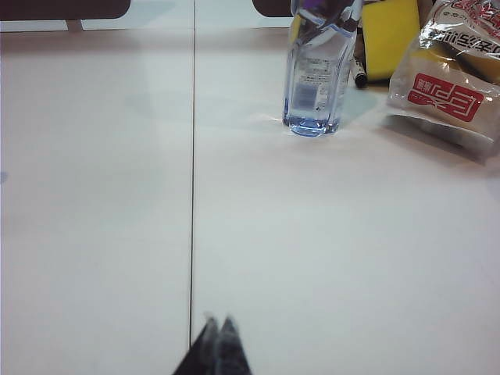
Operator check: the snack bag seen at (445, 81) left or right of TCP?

Right

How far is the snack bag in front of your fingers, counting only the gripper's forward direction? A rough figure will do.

26 cm

